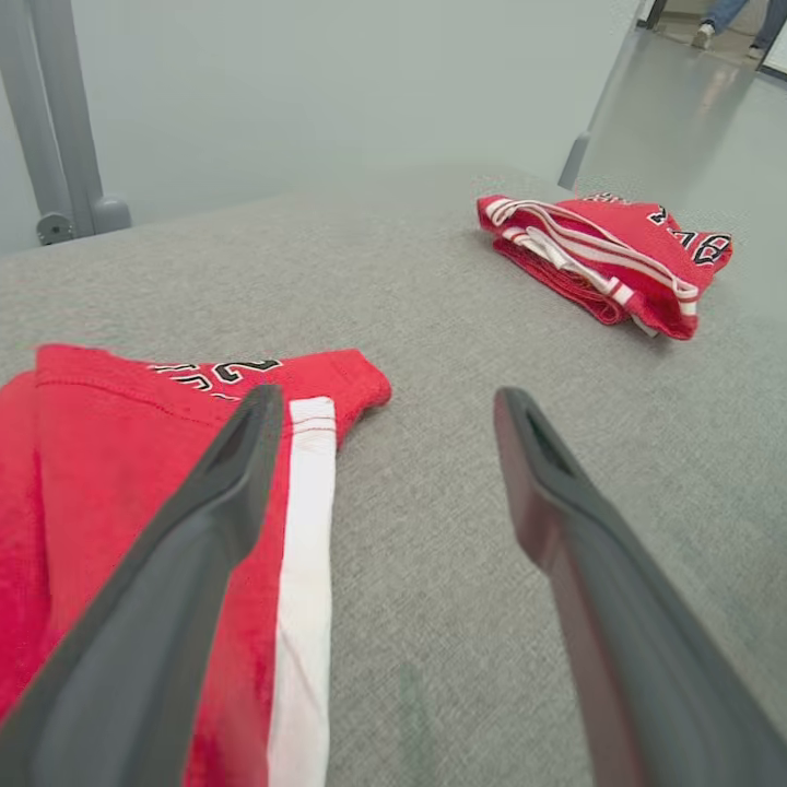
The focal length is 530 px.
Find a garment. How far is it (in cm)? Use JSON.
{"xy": [606, 247], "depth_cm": 37.1}
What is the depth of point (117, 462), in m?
0.182
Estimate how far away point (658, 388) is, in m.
0.334
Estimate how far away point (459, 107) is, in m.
0.869
